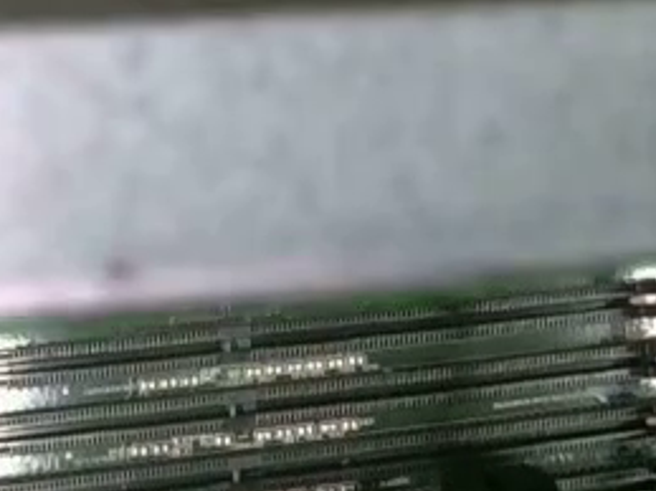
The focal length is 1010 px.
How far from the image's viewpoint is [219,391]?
0.17 metres

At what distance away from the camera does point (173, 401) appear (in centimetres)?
16.9

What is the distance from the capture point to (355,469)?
17.0 cm

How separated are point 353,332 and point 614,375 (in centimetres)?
4.6

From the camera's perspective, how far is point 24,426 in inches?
6.59

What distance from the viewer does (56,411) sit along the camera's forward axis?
16.8 centimetres

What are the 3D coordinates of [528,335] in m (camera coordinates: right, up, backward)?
(0.034, -0.015, -0.173)

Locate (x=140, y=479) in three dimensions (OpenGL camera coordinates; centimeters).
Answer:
(-2.9, -3.7, -16.8)

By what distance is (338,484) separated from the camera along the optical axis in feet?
0.56

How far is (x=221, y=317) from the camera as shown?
17.0cm

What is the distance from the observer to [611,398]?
173mm

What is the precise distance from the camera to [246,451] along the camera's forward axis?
169 millimetres

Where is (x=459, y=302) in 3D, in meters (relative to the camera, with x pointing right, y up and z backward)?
(0.022, -0.009, -0.172)
